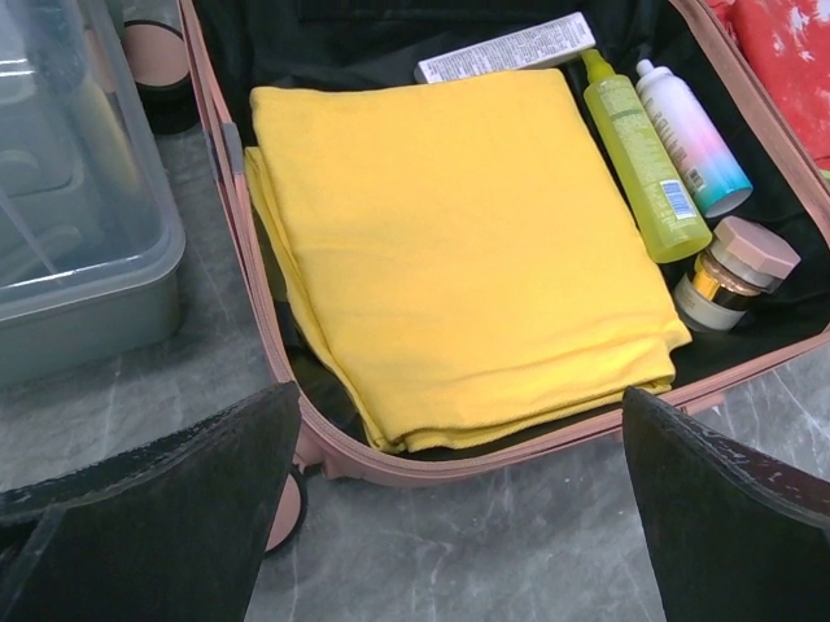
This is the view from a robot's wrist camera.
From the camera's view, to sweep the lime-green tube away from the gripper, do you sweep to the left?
no
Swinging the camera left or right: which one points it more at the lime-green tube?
right
